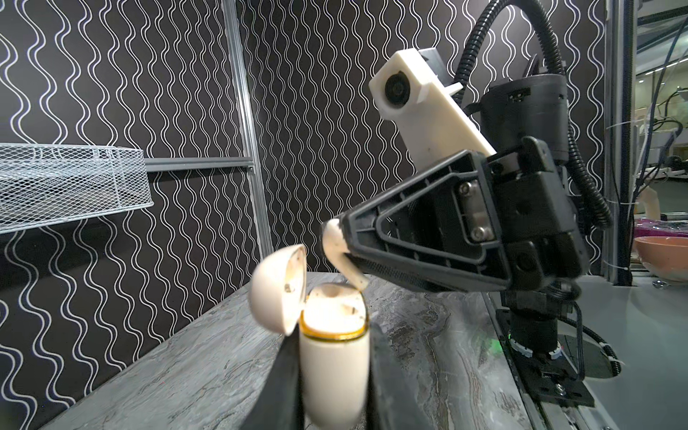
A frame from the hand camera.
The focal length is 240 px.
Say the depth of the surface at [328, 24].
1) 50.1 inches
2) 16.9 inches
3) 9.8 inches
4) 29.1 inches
4) 29.1 inches
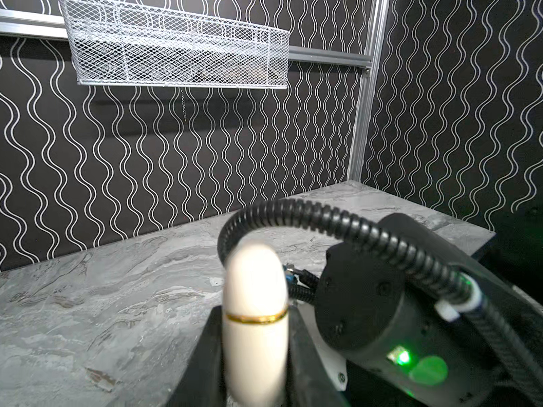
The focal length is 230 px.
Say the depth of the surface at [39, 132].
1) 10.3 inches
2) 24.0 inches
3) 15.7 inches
3) 15.7 inches
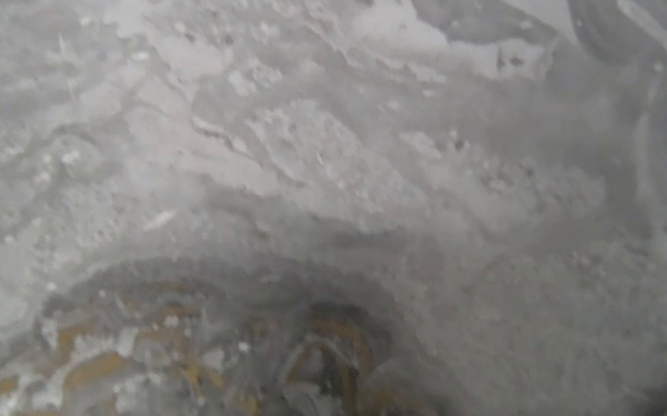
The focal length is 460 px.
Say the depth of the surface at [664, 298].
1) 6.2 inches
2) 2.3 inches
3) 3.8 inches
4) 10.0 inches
3) 3.8 inches
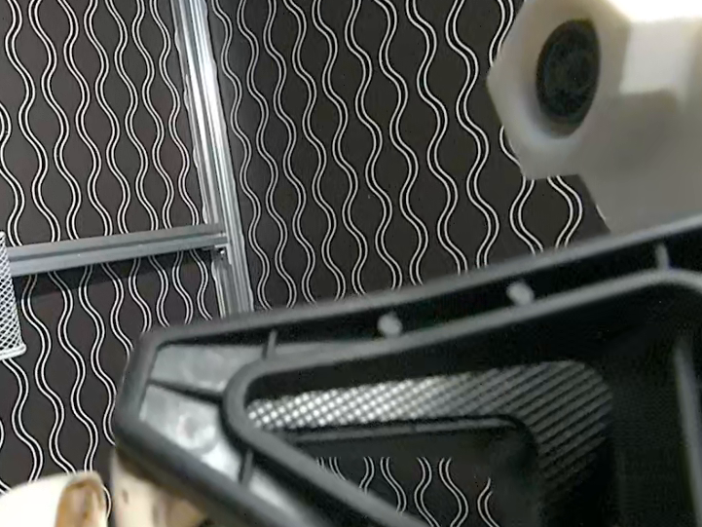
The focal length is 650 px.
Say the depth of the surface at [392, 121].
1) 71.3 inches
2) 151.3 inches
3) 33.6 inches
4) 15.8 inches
3) 33.6 inches
